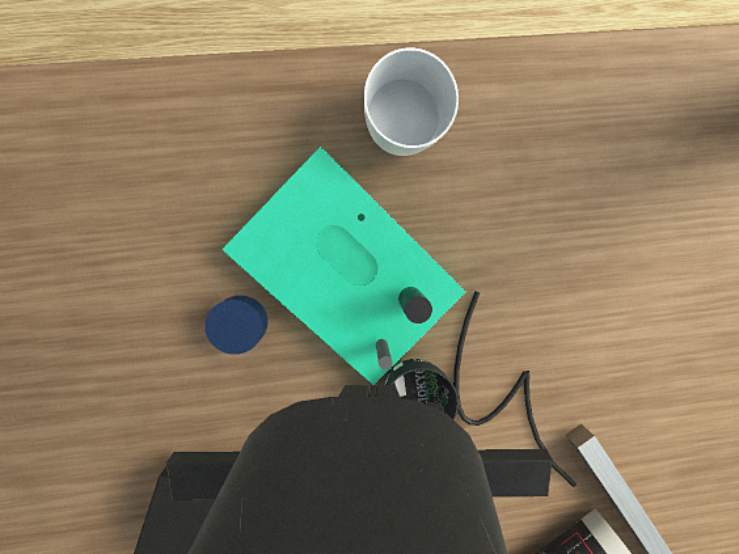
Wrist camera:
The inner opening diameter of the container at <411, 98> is 0.055 m.
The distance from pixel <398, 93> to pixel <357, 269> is 0.127 m.
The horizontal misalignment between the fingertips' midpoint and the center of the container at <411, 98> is 0.143 m.
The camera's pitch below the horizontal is 83°.
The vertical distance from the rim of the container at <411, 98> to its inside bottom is 0.051 m.
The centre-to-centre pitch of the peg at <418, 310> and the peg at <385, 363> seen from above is 0.040 m.
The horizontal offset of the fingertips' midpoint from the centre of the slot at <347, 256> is 0.044 m.
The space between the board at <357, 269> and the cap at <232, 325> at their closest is 0.015 m.
